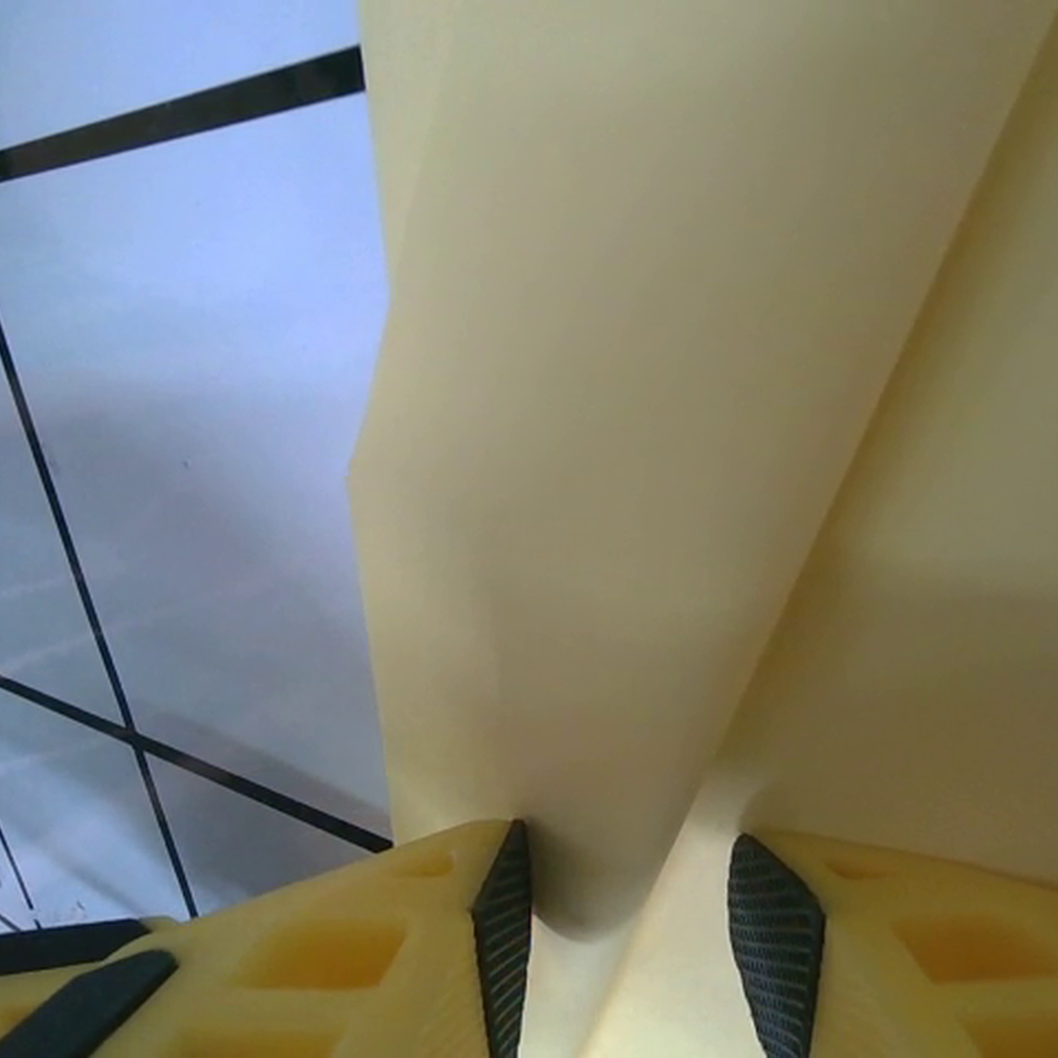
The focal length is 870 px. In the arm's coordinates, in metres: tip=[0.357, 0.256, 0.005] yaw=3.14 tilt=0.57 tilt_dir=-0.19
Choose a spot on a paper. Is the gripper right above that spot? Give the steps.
Paper: pixel (633, 444)
Spot straight below the gripper: (654, 856)
Offset right in the image ≈ 0.000 m
Offset up in the image ≈ 0.046 m
Image right, in the arm's axes = (cos(yaw), sin(yaw)) = (cos(3.14), sin(3.14)) = (-1.000, 0.002)
Image up, in the arm's axes = (-sin(yaw), cos(yaw)) = (-0.002, -1.000)
Move = offset right × image right + offset up × image up = 0.000 × (-1.000, 0.002) + 0.046 × (-0.002, -1.000) = (0.000, -0.046) m
Target = tip + move = (0.357, 0.256) + (0.000, -0.046) = (0.357, 0.210) m
Distance to move = √(0.000² + (-0.046)²) = 0.046 m
Lined up (within 0.02 m)? 0.046 ≥ 0.02, so no
